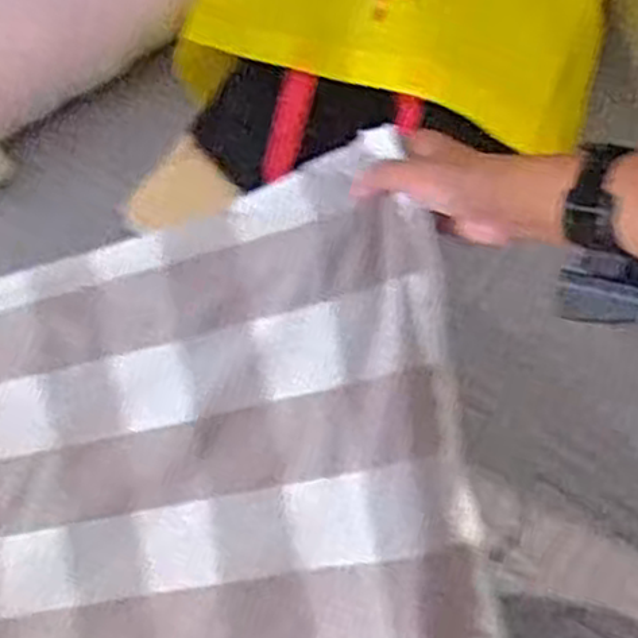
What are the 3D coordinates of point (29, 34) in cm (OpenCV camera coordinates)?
(-28.8, -28.2, 93.5)

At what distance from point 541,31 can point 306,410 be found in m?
0.450

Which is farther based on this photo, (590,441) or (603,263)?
(590,441)

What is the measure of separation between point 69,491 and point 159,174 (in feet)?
1.110

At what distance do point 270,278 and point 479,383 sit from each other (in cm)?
24.3

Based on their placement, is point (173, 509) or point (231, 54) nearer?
point (173, 509)

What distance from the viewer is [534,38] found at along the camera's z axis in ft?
2.943

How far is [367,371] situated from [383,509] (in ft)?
0.299

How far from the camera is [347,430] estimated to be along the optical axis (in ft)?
2.195

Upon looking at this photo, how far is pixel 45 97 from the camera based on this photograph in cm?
95.0

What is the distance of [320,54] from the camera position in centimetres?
89.5

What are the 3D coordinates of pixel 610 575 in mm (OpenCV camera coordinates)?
(230, 202, 800)

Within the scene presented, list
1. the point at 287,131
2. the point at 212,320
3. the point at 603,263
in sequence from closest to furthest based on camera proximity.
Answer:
the point at 603,263 → the point at 212,320 → the point at 287,131

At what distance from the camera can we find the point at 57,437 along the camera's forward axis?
73.5cm

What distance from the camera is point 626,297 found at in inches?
22.39

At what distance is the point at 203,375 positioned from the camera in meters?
0.702

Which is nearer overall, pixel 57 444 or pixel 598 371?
pixel 57 444

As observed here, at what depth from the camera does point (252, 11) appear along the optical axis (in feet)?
2.925

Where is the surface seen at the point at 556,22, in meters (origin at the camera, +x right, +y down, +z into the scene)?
(0.221, -0.276, 0.898)

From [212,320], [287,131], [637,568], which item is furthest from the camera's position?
[287,131]

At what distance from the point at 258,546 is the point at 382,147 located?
29.1 centimetres

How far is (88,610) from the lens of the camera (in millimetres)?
727

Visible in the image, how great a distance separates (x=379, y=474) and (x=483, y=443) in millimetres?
191
